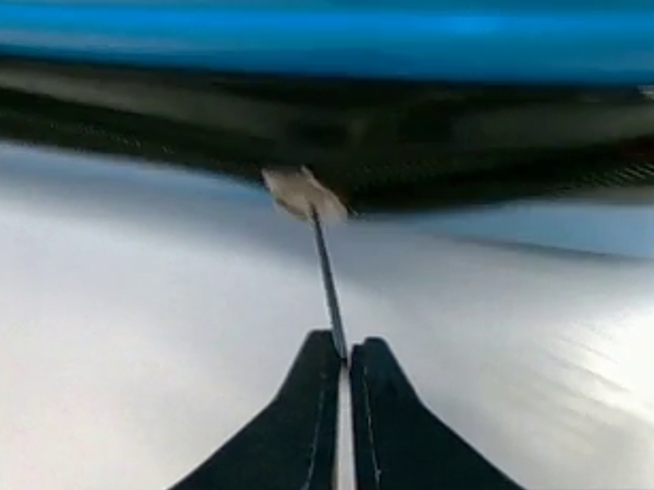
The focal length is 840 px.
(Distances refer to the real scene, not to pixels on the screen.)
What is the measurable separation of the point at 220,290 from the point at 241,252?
0.01 metres

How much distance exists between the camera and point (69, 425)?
30.0 centimetres

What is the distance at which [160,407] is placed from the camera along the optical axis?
0.953 ft

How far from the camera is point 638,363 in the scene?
246 millimetres

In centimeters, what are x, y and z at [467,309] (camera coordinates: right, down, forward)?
(4.5, 2.1, 26.6)

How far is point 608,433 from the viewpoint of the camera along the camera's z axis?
0.24 metres

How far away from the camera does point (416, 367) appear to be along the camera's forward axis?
0.874 ft

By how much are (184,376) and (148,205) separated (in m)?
0.07

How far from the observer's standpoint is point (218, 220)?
0.993 feet

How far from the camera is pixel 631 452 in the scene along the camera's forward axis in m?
0.24

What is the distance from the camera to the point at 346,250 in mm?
284

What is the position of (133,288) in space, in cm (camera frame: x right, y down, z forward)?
(-7.1, 1.6, 30.6)

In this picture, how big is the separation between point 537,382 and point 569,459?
0.080 ft

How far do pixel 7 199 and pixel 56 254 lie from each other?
36 mm

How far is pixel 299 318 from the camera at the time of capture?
28.3 centimetres

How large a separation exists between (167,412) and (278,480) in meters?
0.21

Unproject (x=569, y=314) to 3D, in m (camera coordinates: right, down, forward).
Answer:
(0.075, 0.022, 0.255)
